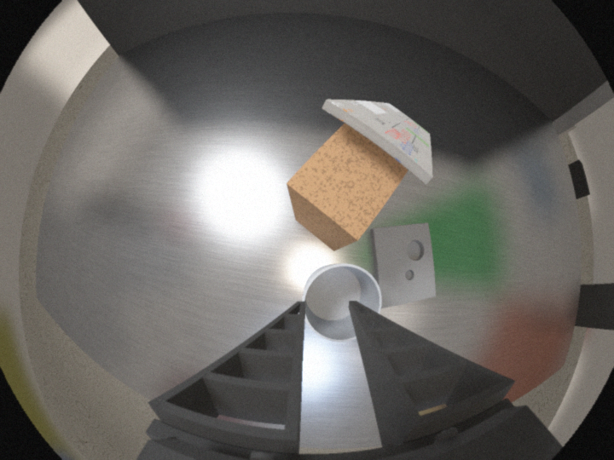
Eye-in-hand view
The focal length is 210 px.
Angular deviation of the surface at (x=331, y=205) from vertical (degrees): 90
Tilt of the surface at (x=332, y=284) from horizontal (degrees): 0
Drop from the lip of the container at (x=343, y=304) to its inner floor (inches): 2.2
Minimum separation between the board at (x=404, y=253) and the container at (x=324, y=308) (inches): 0.6
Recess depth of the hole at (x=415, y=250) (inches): 0.3
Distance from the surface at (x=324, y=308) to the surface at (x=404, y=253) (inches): 3.9
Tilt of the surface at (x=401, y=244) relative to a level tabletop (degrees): 0
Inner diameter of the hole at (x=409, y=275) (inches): 0.4
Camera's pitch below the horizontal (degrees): 81
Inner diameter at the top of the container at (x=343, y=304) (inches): 2.2
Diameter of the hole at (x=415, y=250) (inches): 0.9
